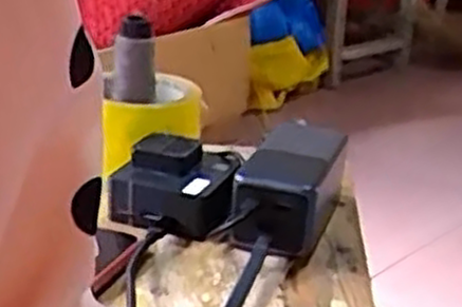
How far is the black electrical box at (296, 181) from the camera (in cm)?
55.0
